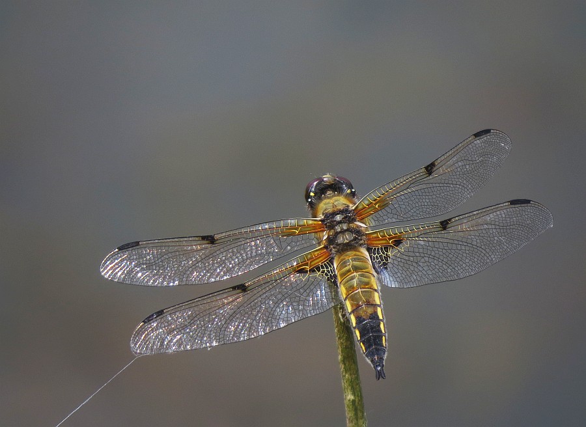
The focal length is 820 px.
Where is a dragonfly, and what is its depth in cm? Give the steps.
Location: (331, 253)
Opposite edges: (136, 328), (540, 204)
Apparent size = √((540 − 136)² + (328 − 204)²) = 423 px
Real size ≈ 7.0 cm
Depth = focal length × real size ÷ apparent size = 820 × 7.0 ÷ 423 = 13.6 cm
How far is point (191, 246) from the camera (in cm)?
13.6
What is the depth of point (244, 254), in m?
0.138
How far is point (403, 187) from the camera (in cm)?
14.3
